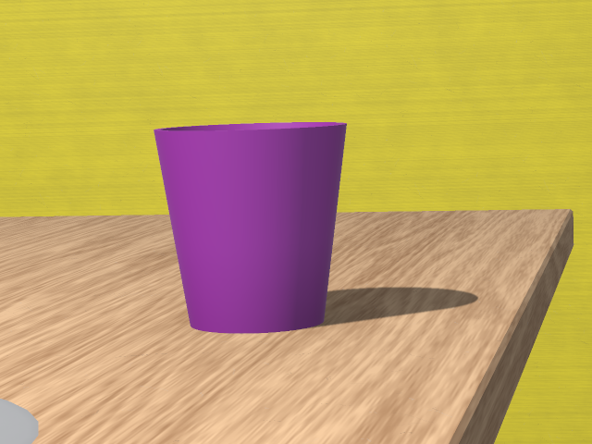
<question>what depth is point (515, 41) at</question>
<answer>Roughly 321.0 cm.</answer>
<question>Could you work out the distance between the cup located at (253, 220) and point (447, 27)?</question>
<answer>approx 255.5 cm</answer>
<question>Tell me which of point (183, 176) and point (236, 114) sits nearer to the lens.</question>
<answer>Point (183, 176).</answer>
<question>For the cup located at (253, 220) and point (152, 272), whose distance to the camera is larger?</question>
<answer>Point (152, 272) is the farther one.</answer>
